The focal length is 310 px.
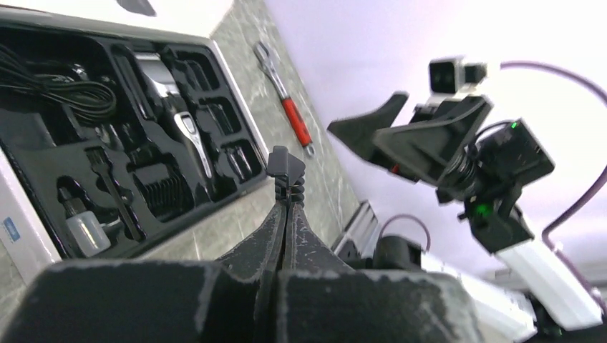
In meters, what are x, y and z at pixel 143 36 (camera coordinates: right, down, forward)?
(-0.170, -0.147, 0.326)

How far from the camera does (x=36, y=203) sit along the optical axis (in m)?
0.199

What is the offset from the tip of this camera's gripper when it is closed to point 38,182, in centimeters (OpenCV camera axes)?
(-17.1, -1.1, 5.5)

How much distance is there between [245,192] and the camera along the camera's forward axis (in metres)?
0.368

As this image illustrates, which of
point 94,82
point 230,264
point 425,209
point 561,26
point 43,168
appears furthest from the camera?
point 425,209

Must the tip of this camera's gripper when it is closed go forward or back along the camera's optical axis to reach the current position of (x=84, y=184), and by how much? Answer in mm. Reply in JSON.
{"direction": "forward", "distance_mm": 80}

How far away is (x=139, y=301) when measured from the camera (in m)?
0.032

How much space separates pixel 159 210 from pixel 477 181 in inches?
13.71

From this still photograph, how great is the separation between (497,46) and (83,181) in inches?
27.89

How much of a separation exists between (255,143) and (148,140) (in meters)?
0.149

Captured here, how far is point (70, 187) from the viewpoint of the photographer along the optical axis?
0.728 ft

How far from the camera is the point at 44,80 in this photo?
0.821 feet

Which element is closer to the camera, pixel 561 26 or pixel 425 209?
pixel 561 26

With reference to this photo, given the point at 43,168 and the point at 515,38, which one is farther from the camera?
the point at 515,38

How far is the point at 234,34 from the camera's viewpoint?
571 millimetres

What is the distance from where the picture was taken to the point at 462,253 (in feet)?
2.497

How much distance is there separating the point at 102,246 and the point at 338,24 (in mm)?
670

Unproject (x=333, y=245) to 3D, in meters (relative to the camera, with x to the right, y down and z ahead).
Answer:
(0.062, 0.143, 0.613)

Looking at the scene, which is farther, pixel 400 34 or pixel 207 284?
pixel 400 34

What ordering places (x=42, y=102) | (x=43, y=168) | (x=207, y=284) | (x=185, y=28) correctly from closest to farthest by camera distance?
(x=207, y=284) < (x=43, y=168) < (x=42, y=102) < (x=185, y=28)

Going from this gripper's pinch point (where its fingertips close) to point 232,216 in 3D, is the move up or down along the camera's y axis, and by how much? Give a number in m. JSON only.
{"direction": "down", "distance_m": 0.040}

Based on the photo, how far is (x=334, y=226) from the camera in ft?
2.091

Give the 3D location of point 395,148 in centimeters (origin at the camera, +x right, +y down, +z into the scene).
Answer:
(8.6, -2.3, 28.5)

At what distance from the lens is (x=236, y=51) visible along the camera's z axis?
55.7 cm

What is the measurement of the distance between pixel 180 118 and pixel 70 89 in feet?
0.319

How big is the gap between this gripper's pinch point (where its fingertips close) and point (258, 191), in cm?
33.3

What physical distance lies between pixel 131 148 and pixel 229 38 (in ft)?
1.141
